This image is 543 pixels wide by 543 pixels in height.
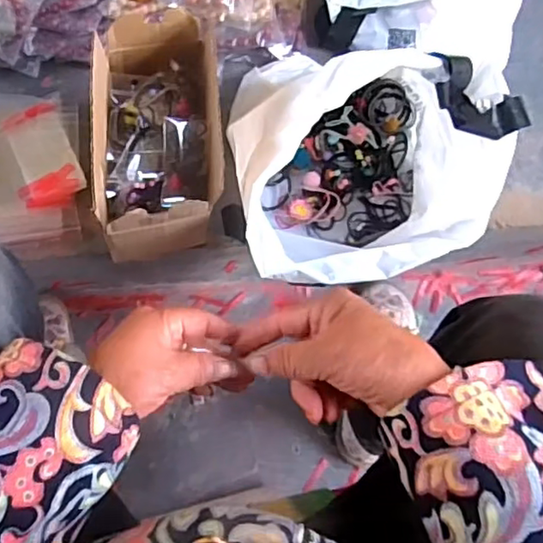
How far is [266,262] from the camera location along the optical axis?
0.594 meters

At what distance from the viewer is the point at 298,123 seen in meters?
0.556

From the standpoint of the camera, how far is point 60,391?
35.9cm

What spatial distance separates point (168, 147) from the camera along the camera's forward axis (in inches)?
22.23

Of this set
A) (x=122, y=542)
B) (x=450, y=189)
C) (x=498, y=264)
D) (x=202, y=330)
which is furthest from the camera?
(x=498, y=264)

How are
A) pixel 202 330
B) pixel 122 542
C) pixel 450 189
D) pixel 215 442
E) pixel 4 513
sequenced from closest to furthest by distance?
pixel 4 513
pixel 122 542
pixel 202 330
pixel 450 189
pixel 215 442

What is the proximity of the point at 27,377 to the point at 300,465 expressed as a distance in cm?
53.9

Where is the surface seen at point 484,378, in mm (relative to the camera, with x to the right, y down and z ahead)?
(121, 60, 380)

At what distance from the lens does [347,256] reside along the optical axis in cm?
60.7

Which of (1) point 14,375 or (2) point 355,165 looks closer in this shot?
(1) point 14,375

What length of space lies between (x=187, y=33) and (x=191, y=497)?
0.581 m

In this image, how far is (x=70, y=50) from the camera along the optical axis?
26.58 inches

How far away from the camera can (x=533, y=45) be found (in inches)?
32.59

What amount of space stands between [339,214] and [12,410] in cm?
46.0

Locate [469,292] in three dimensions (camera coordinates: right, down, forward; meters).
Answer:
(0.285, 0.026, 0.937)

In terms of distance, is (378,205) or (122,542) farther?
(378,205)

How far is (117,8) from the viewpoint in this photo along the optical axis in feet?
2.226

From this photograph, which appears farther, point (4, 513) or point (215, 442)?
point (215, 442)

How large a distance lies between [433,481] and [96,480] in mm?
196

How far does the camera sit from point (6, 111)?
679 millimetres

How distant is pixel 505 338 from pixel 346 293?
0.398 ft

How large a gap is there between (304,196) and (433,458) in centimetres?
41.4

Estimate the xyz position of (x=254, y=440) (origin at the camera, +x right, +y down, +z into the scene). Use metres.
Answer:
(-0.026, 0.220, 0.830)
